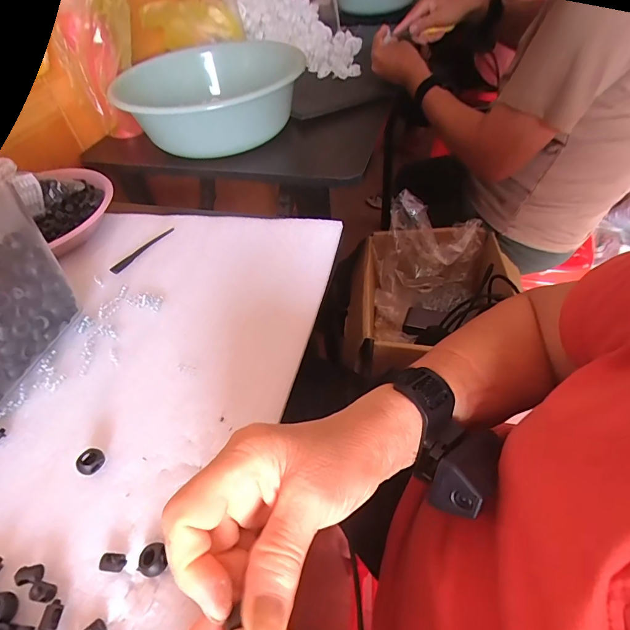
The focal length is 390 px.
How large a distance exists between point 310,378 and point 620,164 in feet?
1.891

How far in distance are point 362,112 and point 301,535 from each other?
0.737 metres

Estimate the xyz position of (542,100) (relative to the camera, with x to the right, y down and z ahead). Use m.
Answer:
(0.392, -0.368, 0.670)

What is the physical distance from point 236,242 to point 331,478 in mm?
311

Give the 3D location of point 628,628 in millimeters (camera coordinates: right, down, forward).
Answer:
(124, 124, 154)

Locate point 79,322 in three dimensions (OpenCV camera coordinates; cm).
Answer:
(-22.9, 0.7, 38.0)

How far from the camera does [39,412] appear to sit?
1.056ft

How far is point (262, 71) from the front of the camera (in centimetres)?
66.6

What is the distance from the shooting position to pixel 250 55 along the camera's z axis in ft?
2.164

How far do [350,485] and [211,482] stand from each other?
0.069m

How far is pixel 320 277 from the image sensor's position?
1.310 feet

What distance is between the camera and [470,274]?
71.6 cm

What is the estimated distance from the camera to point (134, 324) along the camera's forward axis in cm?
37.7

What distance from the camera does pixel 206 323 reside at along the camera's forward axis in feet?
1.235

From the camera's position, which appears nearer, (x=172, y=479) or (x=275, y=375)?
(x=172, y=479)

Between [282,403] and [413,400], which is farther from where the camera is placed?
[282,403]

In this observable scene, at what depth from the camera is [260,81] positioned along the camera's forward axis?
68.4 centimetres

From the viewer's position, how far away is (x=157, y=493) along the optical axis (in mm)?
272

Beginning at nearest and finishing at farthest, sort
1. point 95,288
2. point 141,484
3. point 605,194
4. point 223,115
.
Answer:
point 141,484 → point 95,288 → point 223,115 → point 605,194

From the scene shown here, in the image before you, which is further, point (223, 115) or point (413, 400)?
point (223, 115)

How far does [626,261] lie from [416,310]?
1.507ft

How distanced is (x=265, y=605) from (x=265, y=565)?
1.4cm

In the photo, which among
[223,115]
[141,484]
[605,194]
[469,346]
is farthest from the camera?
[605,194]
